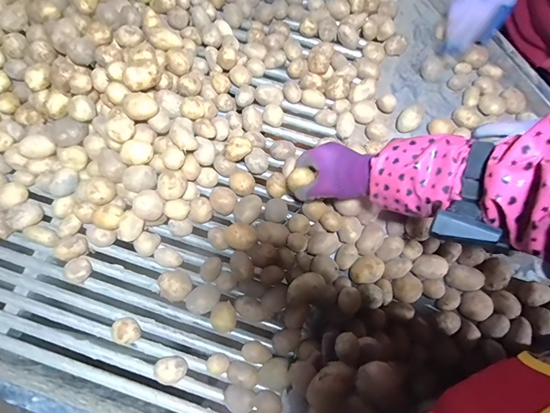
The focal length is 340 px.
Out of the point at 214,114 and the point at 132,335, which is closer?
the point at 132,335

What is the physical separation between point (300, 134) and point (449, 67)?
1.139 ft

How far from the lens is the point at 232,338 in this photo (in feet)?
1.809

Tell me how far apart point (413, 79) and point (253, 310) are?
56.2 cm

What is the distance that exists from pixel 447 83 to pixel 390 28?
169 mm

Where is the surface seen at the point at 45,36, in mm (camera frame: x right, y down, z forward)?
(-426, -314, 623)

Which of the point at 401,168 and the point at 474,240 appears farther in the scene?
the point at 401,168

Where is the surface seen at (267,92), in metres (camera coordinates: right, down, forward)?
(-0.015, -0.214, 0.634)

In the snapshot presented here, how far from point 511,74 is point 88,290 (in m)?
0.902

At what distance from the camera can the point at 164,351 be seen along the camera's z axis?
0.550 metres

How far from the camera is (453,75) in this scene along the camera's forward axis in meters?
0.701

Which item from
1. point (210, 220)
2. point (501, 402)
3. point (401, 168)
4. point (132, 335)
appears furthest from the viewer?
point (210, 220)

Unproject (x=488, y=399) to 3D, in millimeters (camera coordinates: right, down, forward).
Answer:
(218, 196, 343)

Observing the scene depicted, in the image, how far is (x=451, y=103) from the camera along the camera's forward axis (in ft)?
2.247

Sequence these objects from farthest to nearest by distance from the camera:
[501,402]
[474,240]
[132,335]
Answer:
1. [132,335]
2. [474,240]
3. [501,402]

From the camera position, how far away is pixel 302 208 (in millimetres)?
603

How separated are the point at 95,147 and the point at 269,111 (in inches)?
12.67

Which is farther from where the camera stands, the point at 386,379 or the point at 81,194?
the point at 81,194

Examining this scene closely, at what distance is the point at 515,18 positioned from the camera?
0.792m

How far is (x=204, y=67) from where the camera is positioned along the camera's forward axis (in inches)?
26.70

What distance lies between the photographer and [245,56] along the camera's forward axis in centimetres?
67.7

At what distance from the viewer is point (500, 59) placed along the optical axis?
675mm
